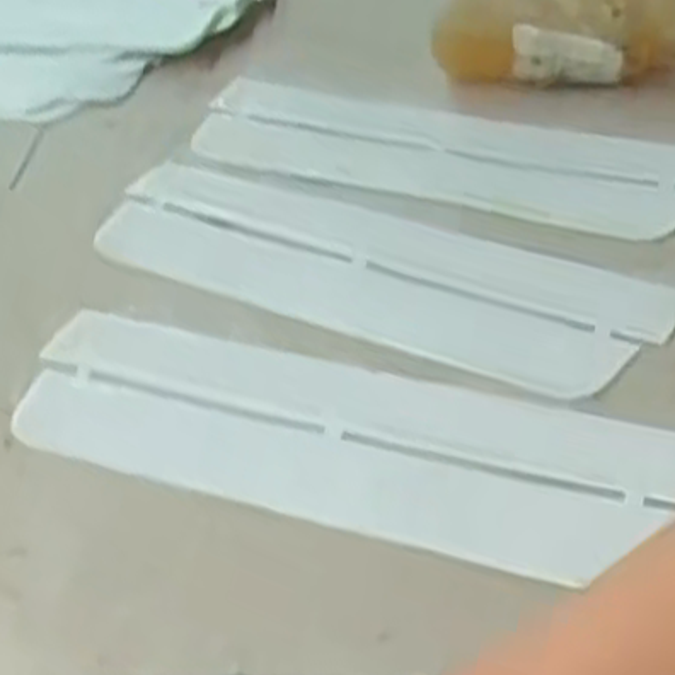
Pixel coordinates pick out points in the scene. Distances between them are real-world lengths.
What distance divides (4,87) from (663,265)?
1.093ft

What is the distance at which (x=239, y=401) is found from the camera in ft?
1.41

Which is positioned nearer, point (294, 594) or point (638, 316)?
point (294, 594)

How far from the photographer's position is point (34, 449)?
1.375 ft

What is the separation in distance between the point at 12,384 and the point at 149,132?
17.3 cm

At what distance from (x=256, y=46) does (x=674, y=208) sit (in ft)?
0.80

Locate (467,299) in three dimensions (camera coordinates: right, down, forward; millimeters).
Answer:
(47, -14, 461)

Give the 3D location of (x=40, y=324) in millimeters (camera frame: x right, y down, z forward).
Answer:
(-108, -5, 464)

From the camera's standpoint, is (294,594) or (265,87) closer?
(294,594)

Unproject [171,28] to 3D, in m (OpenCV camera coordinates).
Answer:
(-0.081, -0.151, 0.629)

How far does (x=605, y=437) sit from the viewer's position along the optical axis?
1.295ft

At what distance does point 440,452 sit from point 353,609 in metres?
0.07

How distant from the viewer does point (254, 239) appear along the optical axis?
0.50 m

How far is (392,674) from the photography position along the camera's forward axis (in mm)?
335

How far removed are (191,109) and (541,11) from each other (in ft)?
0.53

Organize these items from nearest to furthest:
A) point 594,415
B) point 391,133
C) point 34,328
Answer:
point 594,415 → point 34,328 → point 391,133

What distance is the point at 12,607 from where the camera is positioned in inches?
14.31

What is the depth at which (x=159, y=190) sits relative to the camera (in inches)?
21.04

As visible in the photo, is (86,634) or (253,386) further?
(253,386)

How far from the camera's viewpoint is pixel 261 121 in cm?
58.0

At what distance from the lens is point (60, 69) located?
61.9 centimetres

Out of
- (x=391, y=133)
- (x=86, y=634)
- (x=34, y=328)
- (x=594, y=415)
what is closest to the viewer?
(x=86, y=634)

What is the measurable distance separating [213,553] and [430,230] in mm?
175
